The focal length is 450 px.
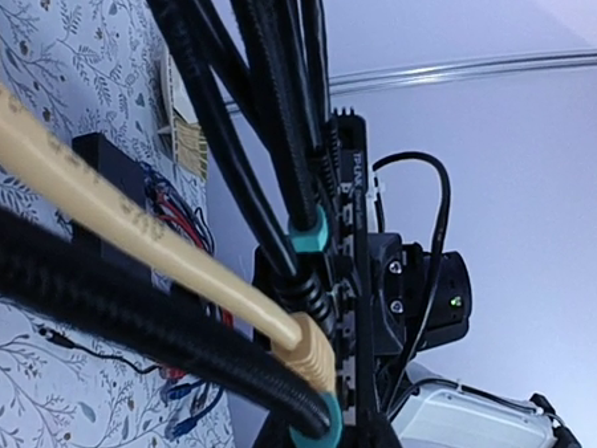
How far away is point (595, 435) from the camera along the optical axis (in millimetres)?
640

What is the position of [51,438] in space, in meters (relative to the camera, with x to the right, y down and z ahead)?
(-0.165, 0.143, 0.248)

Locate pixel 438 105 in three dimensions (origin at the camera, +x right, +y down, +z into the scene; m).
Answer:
(0.283, -0.240, 0.864)

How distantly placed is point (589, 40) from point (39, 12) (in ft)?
3.30

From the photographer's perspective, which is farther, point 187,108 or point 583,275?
point 583,275

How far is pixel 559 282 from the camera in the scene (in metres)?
0.73

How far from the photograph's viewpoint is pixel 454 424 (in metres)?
0.36

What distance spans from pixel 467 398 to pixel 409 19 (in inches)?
25.13

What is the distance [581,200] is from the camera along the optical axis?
772 mm

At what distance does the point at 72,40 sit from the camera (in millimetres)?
357

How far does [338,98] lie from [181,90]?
0.40 meters

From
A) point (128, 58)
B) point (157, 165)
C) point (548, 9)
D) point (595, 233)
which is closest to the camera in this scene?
point (128, 58)

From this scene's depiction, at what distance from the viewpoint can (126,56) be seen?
19.09 inches

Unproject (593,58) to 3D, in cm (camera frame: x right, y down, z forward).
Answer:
(67.4, -37.3, 83.3)

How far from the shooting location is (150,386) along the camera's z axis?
422 mm

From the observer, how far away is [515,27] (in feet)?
2.47

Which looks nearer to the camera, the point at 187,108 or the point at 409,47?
the point at 187,108

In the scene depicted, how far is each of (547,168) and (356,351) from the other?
844mm

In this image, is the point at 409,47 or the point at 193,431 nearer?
the point at 193,431

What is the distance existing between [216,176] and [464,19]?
1.826 ft

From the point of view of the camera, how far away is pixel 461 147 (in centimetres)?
83.3

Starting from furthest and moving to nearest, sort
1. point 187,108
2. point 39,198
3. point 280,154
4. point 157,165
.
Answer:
point 187,108 > point 157,165 > point 39,198 > point 280,154

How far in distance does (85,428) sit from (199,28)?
1.066 ft
